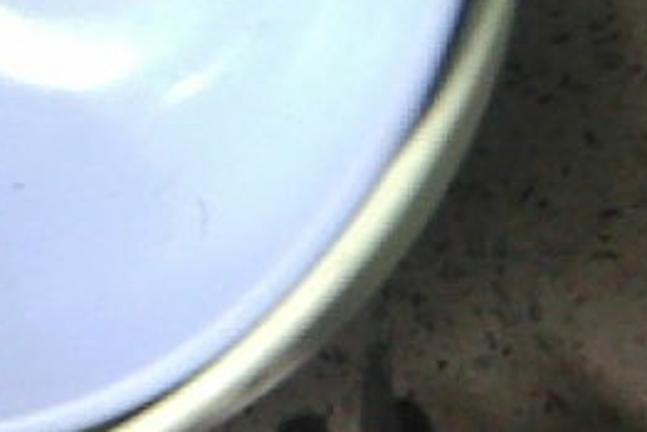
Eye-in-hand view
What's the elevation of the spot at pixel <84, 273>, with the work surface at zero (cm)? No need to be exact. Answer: ~4 cm
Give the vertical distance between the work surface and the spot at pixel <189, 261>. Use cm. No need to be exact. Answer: ~4 cm
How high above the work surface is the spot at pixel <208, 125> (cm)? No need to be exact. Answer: ~3 cm
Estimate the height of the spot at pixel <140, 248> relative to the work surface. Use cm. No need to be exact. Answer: ~4 cm
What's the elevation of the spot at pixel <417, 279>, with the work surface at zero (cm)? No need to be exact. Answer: ~0 cm
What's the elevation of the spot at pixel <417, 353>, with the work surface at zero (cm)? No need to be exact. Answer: ~0 cm
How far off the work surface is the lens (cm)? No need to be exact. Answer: ~16 cm
